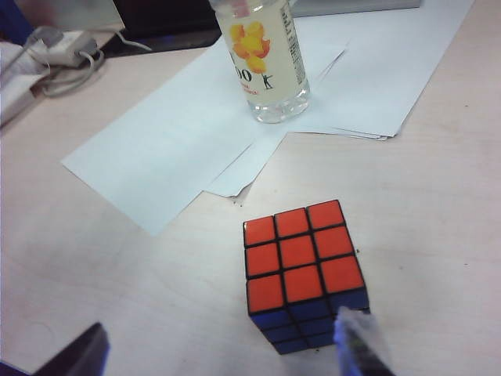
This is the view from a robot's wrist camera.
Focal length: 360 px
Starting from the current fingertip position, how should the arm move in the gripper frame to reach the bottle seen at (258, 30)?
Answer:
Right 0.7 centimetres, then up 3.8 centimetres, then forward 25.2 centimetres
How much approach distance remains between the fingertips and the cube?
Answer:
6.5 centimetres
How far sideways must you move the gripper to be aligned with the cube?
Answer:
Right 3.1 centimetres
